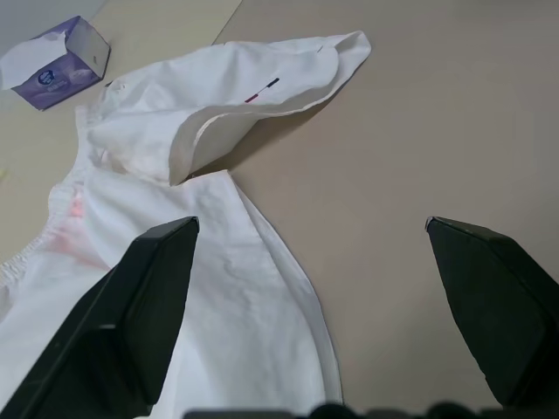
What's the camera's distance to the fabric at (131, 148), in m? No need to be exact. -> 0.27 metres
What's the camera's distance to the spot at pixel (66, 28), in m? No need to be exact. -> 0.45 metres
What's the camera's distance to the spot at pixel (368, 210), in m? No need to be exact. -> 0.21 metres
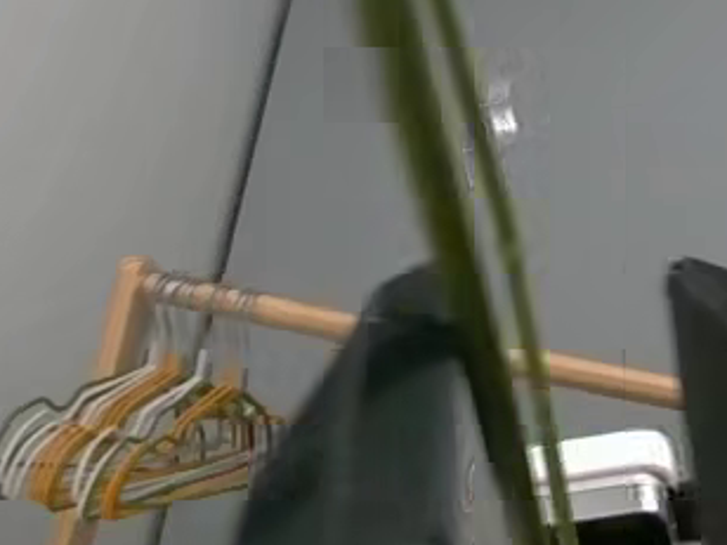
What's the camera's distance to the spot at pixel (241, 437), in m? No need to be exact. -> 0.91 metres
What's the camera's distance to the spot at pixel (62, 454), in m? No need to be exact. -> 0.71 metres
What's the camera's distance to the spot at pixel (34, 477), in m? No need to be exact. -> 0.70 metres
